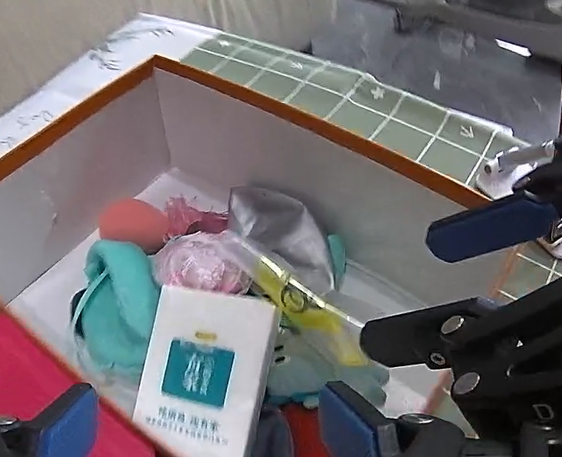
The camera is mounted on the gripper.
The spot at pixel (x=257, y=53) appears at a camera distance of 61.5 centimeters.
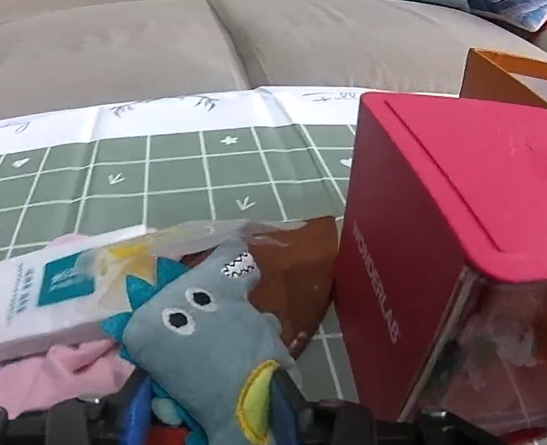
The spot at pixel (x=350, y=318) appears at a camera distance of 22.0 centimeters.
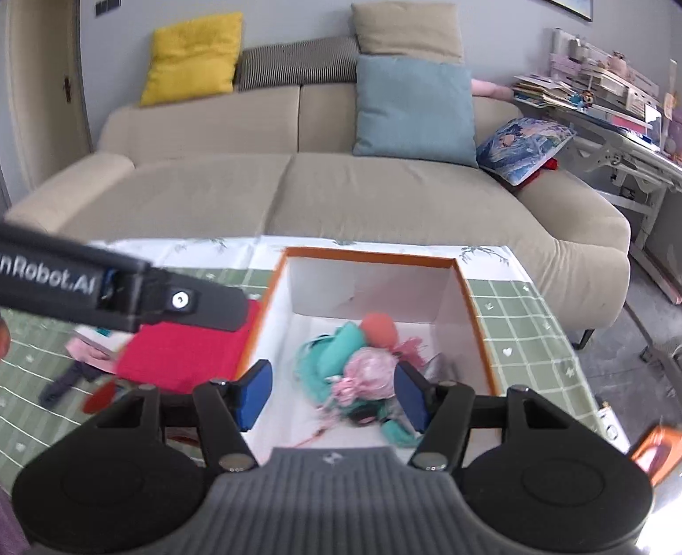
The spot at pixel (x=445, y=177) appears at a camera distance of 90.8 centimeters.
